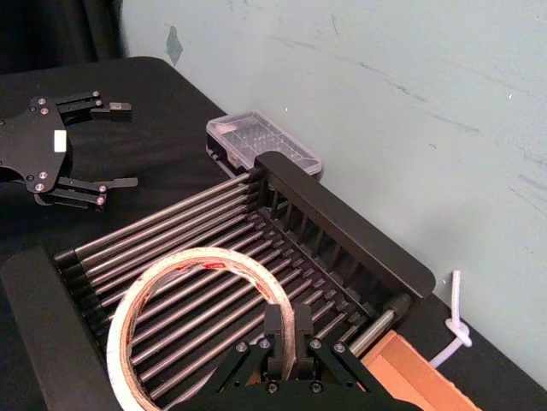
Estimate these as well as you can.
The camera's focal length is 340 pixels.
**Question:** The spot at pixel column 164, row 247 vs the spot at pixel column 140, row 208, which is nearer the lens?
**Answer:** The spot at pixel column 164, row 247

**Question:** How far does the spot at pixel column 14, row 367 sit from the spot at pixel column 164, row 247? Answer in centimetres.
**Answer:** 15.2 cm

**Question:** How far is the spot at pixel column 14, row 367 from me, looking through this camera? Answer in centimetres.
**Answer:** 27.2 cm

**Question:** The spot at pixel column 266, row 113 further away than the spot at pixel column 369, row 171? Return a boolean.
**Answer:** True

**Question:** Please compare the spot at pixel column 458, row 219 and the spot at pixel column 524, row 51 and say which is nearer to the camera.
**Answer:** The spot at pixel column 524, row 51

